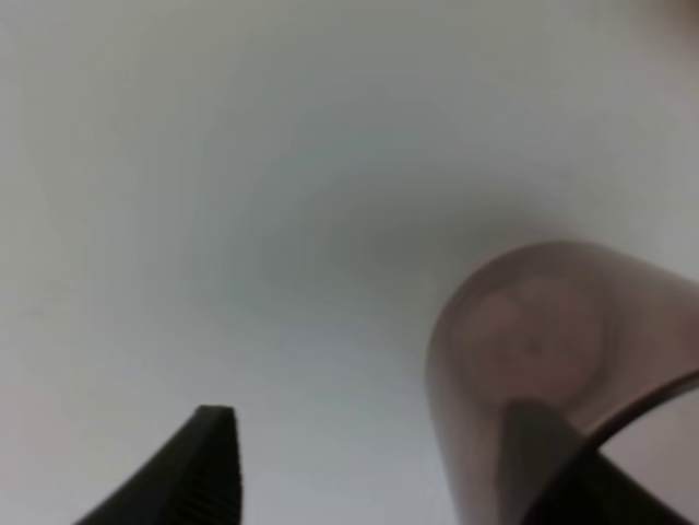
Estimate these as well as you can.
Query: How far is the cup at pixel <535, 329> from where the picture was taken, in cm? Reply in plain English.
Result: Along the camera's viewing axis, the cup at pixel <535, 329> is 18cm out.
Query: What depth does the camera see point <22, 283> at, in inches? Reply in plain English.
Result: Seen from the camera, point <22, 283> lies at a depth of 7in.
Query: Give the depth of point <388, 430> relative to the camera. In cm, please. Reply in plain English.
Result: The range from the camera to point <388, 430> is 18cm.
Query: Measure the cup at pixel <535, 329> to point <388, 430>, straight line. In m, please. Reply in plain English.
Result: A string stretched from the cup at pixel <535, 329> to point <388, 430> would measure 0.05m.
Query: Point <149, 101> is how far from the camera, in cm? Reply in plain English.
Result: The depth of point <149, 101> is 16cm.
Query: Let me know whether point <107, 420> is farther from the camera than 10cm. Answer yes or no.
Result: Yes.
